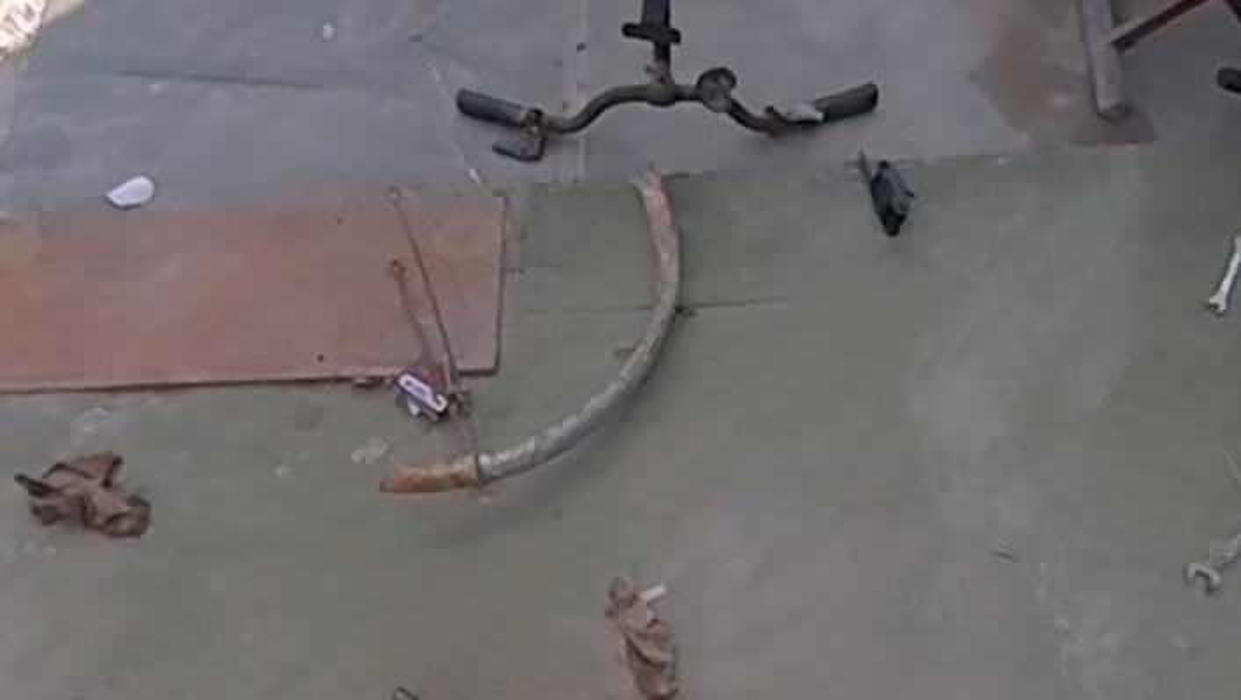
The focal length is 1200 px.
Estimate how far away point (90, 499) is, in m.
1.406
